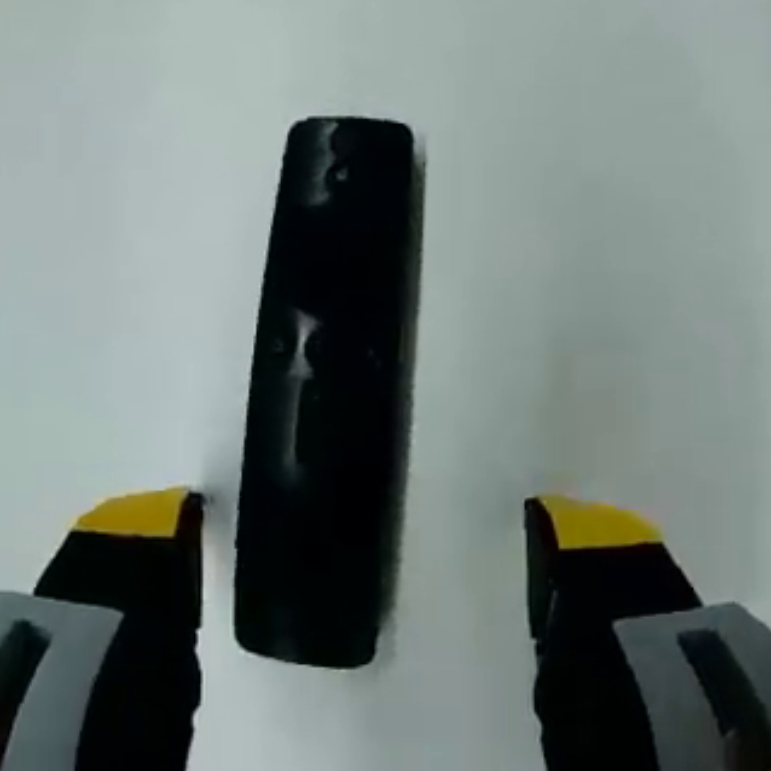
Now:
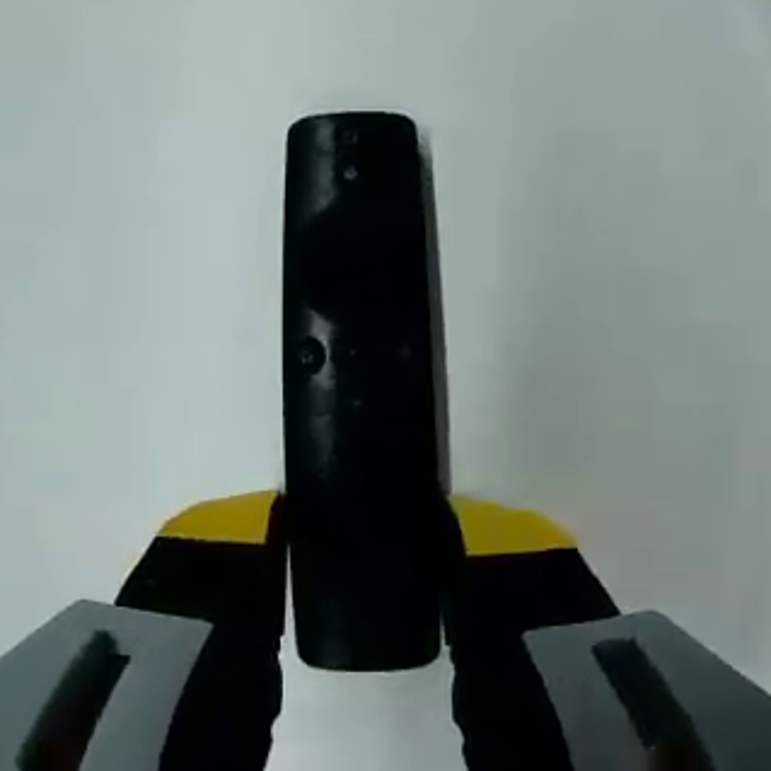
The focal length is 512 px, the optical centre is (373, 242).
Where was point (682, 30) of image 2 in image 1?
[703, 35]
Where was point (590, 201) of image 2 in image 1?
[647, 190]
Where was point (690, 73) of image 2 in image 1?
[714, 74]
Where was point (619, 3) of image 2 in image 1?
[648, 11]
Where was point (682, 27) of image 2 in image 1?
[703, 33]
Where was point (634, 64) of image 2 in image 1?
[668, 66]
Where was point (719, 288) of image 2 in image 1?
[758, 264]
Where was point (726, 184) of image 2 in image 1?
[754, 172]
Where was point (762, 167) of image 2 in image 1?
out of view
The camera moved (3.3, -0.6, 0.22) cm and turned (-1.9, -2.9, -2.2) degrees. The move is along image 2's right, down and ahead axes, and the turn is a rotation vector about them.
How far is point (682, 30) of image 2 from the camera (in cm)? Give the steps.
Same point in image 1: (703, 35)
Lens distortion: too large to triangulate
Estimated depth ≈ 15.9 cm
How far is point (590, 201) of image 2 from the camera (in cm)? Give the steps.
Same point in image 1: (647, 190)
Lens distortion: too large to triangulate
Estimated depth ≈ 14.1 cm
